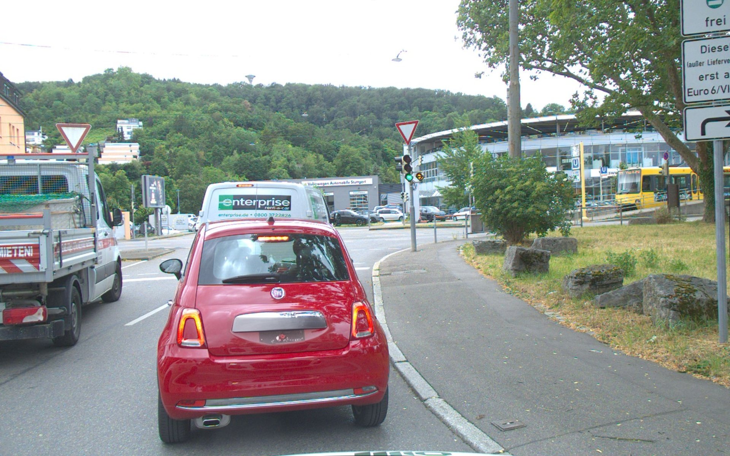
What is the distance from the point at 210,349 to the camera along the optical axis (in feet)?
12.8

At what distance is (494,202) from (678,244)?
16.5 feet

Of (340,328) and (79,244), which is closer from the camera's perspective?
(340,328)

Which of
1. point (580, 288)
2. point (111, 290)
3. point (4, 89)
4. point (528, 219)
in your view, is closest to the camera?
point (580, 288)

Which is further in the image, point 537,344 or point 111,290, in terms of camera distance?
point 111,290

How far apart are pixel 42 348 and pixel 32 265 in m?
1.06

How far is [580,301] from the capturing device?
8608 mm

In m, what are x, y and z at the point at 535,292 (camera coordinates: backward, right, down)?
(-9.79, 2.62, 1.03)

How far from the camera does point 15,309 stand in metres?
6.59

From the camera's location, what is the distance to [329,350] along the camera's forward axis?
4013mm

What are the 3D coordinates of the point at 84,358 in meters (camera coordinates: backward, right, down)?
(-6.85, -3.20, 1.43)

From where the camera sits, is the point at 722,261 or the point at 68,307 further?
the point at 722,261

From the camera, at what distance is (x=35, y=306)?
655 centimetres

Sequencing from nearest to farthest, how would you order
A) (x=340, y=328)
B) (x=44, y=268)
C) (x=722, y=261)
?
(x=340, y=328) < (x=44, y=268) < (x=722, y=261)

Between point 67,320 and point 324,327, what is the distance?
177 inches

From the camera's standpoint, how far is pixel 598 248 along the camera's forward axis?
55.6 ft

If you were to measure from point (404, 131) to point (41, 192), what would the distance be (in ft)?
42.2

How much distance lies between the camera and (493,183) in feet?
60.7

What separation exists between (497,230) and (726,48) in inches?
507

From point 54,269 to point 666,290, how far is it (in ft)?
21.1

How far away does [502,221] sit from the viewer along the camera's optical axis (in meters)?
18.3

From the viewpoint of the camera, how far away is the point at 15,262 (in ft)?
19.9

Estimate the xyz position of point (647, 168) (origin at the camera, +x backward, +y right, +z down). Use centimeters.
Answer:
(-4461, 2009, -387)
